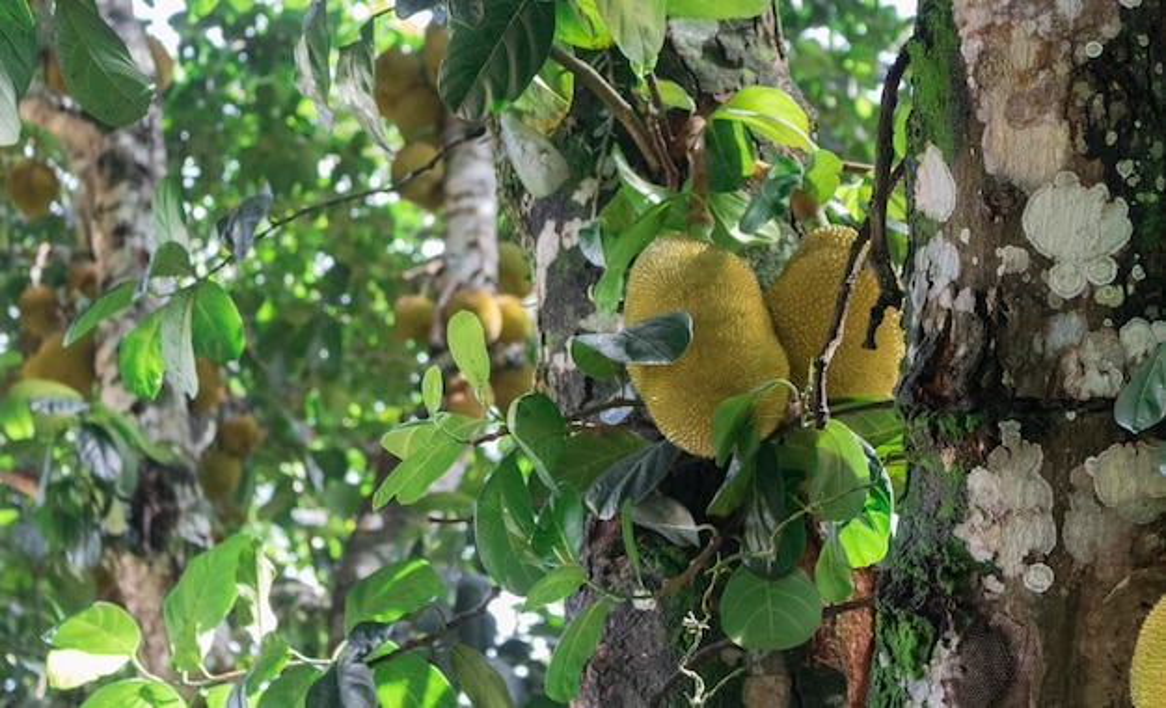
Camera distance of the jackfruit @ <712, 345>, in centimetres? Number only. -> 267.7
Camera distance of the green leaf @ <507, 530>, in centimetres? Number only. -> 280.6
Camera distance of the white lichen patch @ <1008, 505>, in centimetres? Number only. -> 220.1
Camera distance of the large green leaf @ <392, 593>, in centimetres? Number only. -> 308.1
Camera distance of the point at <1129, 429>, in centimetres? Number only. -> 212.6
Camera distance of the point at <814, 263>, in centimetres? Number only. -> 276.3
